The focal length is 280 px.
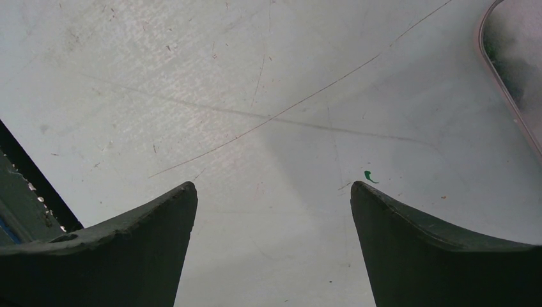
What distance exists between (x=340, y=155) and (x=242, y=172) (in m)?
0.072

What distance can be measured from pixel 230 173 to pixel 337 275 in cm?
12.1

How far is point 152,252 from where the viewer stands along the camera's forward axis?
0.316 ft

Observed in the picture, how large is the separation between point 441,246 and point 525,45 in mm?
152

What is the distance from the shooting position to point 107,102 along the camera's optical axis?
0.206 metres

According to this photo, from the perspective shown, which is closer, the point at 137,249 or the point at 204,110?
the point at 137,249

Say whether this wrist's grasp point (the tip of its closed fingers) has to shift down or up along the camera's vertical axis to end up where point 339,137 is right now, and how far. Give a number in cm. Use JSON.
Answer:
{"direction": "up", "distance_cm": 2.9}

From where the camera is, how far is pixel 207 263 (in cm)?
24.3

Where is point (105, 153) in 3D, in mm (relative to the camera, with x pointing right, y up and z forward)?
(-136, 1, 222)

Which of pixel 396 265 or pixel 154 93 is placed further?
pixel 154 93

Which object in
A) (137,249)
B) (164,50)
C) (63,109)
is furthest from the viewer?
(63,109)

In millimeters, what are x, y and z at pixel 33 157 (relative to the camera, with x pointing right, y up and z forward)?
(-208, -3, 236)

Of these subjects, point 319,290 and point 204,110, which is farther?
point 319,290

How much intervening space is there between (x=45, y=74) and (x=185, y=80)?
115mm

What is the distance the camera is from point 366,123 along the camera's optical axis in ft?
0.588

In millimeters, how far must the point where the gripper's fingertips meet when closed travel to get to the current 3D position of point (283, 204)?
65

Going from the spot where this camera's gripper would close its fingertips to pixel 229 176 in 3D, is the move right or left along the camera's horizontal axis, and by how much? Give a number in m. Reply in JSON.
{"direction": "left", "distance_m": 0.032}

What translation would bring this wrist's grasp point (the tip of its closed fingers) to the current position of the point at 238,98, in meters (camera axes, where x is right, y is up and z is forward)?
(-0.023, 0.055, 0.039)

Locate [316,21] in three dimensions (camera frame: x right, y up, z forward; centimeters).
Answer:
(2.6, 7.9, 16.4)

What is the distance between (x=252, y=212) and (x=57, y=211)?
187 mm

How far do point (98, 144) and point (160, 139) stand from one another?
0.183 ft

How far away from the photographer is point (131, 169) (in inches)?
8.78

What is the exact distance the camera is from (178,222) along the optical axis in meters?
0.120

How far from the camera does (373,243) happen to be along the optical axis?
11.4 centimetres

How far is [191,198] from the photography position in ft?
0.461

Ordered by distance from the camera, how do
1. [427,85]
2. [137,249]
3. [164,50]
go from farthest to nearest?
1. [164,50]
2. [427,85]
3. [137,249]

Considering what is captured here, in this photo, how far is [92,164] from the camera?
0.749 ft
